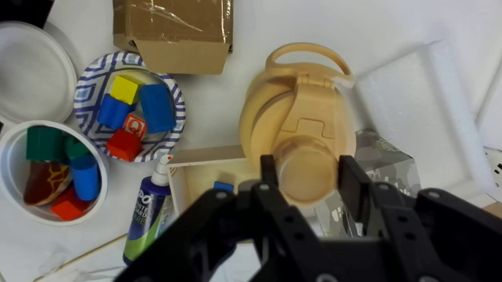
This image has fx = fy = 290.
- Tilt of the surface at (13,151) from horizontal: 51°
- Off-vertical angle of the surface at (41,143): 71°
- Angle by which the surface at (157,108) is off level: 31°
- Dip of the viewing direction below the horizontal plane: 74°
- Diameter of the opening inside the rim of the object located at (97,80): 0.134 meters
